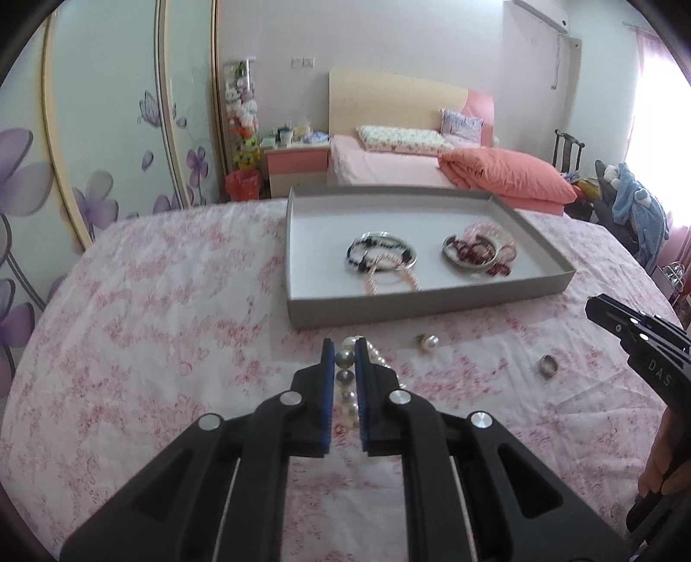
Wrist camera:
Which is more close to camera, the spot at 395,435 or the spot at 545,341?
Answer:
spot at 395,435
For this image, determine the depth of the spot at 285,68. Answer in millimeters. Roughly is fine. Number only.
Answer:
1500
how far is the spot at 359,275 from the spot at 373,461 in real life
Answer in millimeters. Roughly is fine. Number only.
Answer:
170
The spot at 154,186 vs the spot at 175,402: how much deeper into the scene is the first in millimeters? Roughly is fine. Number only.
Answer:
826
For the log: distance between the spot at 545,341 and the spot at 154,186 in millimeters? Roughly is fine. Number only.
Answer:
1451
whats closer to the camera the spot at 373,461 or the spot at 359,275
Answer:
spot at 373,461
